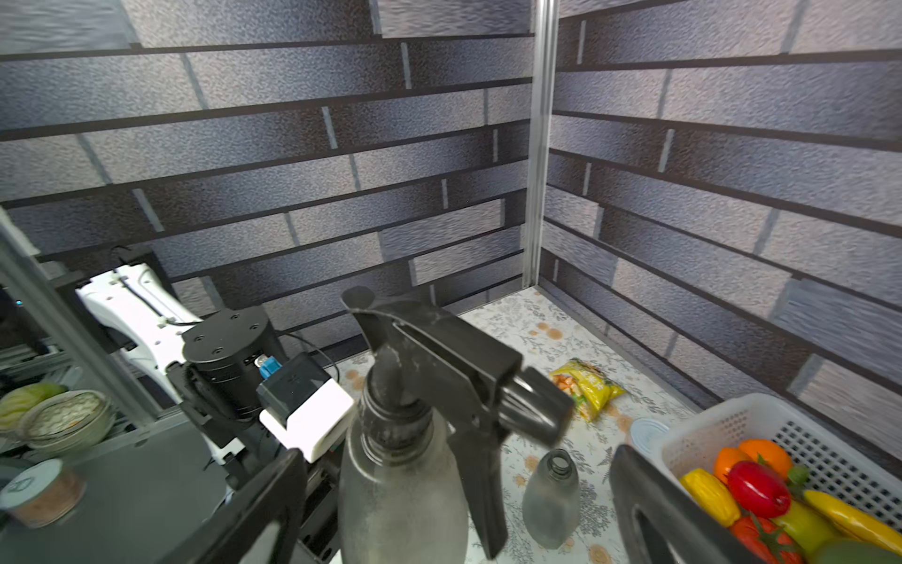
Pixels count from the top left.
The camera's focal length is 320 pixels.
How much lateral travel brings the tool tip in line with the black spray nozzle at (x=439, y=361)? Use cm.
left by 0.5
How far is the black spray nozzle at (x=439, y=361) in front of your fingers, counting only the direction they point? Use cm.
1.5
In the gripper's own frame, what's the up/down move from the current aim to the black spray nozzle at (x=439, y=361)? Use cm.
up by 2.5
